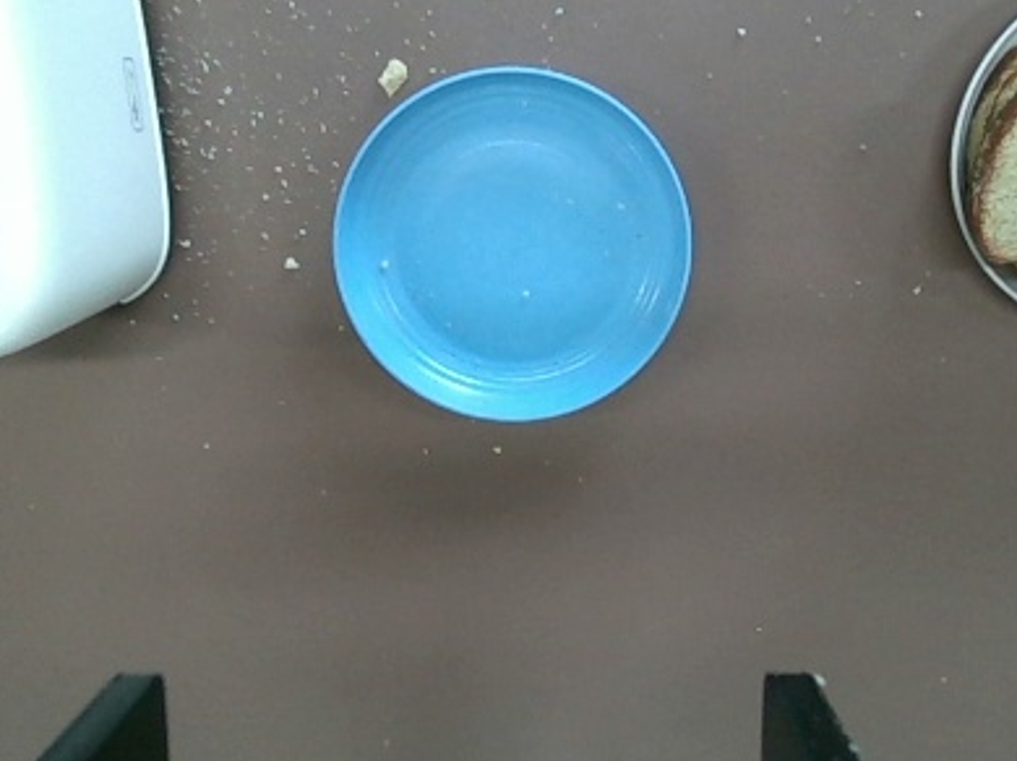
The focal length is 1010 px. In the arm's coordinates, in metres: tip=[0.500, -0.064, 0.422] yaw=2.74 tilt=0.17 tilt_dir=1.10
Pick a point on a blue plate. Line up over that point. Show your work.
Blue plate: pixel (515, 225)
Where the gripper would land: (522, 234)
Error right in the picture ~ -0.004 m
Error up in the picture ~ 0.005 m
Picture right, in the arm's axes = (cos(yaw), sin(yaw)) = (cos(2.74), sin(2.74)) = (-0.920, 0.391)
Picture up, in the arm's axes = (-sin(yaw), cos(yaw)) = (-0.391, -0.920)
Move = error right * picture right + error up * picture up = -0.004 * (-0.920, 0.391) + 0.005 * (-0.391, -0.920) = (0.002, -0.006) m
New position = tip + move = (0.500, -0.064) + (0.002, -0.006) = (0.502, -0.070) m
Distance to move = sqrt(0.002**2 + (-0.006)**2) = 0.006 m
Lined up already (within 0.02 m)? 0.006 < 0.02, so yes
